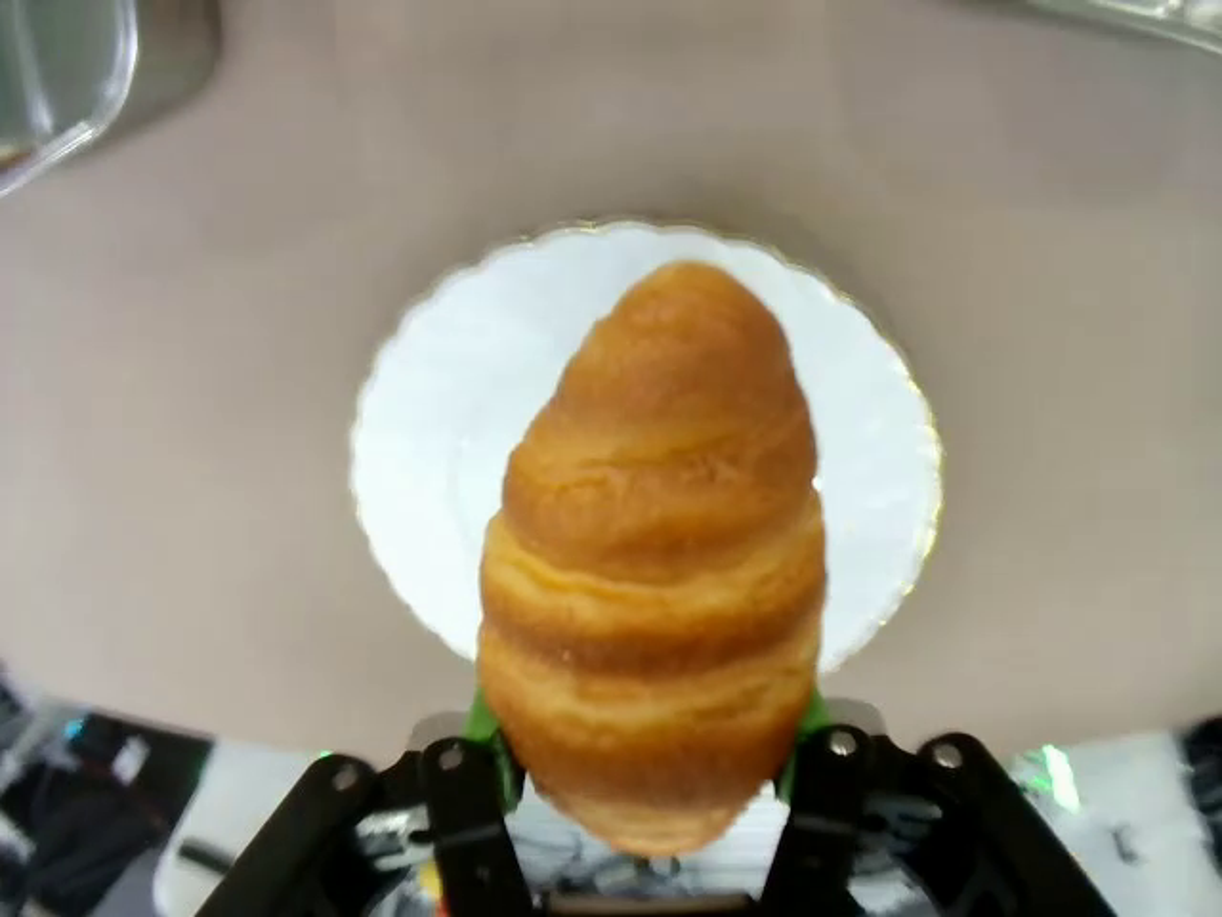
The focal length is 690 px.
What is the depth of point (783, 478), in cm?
9.4
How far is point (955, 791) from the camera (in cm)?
8.6
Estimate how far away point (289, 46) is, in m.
0.180
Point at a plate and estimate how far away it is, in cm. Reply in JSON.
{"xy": [472, 362], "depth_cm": 22.8}
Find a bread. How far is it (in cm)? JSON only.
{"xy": [652, 574], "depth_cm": 9.1}
